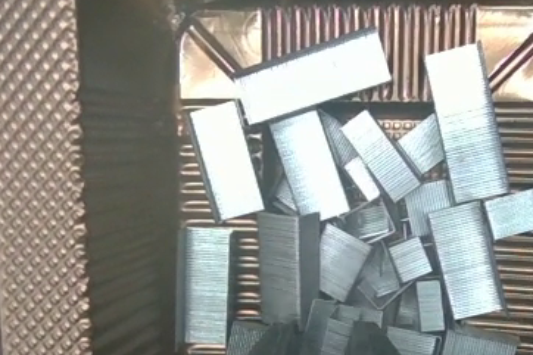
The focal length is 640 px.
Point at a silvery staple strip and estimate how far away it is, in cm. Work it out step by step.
Location: (452, 67)
Edges: (452, 49), (482, 198)
Span in the image = sqrt((482 - 452)^2 + (198 - 49)^2) = 152 px
Real span: about 3.4 cm
Distance = focal length * real span / span in the image = 640 * 3.4 / 152 = 14.3 cm
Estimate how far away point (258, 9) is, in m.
0.146
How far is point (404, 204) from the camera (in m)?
0.149
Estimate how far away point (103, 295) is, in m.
0.124
